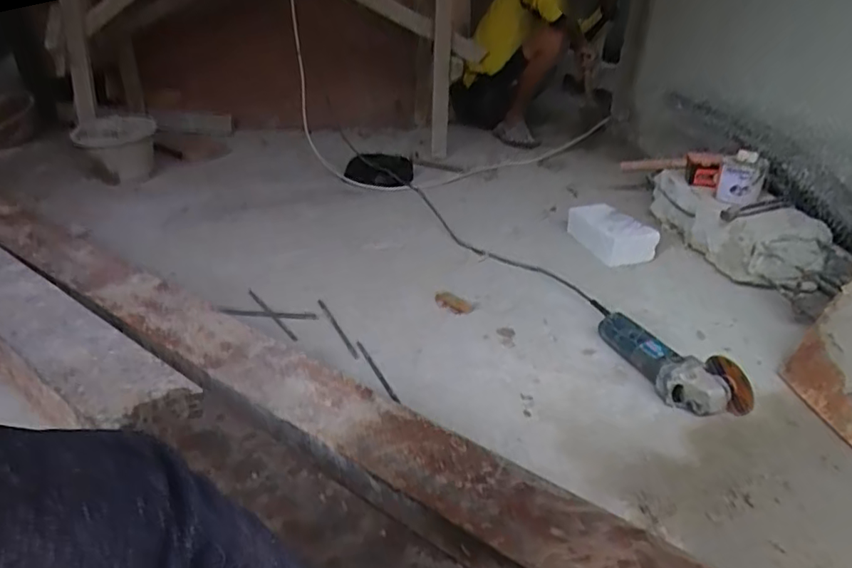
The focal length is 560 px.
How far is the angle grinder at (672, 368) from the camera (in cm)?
98.8
